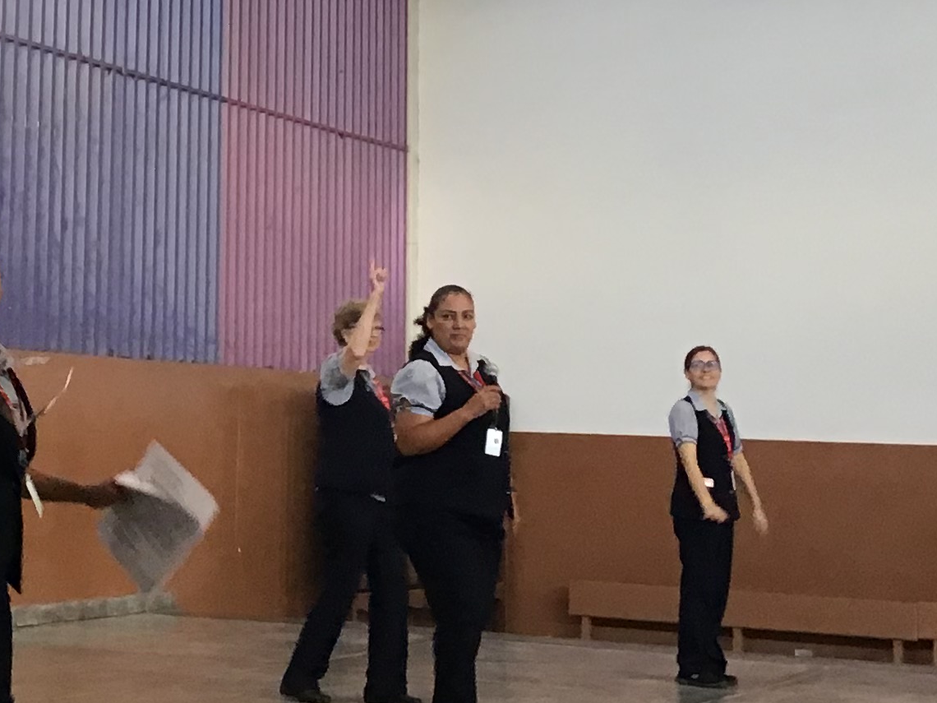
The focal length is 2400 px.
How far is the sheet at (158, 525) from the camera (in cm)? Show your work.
Opposite edges: (113, 557), (195, 477)
Physical span ~ 24.6 cm
Span in the image = sqrt((195 - 113)**2 + (557 - 477)**2) = 115 px
Distance = focal length * physical span / span in the image = 2400 * 24.6 / 115 = 513.4 cm
